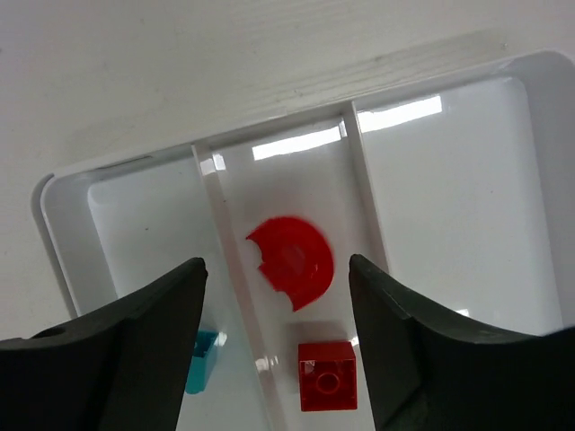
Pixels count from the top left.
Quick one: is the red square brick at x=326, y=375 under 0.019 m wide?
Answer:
no
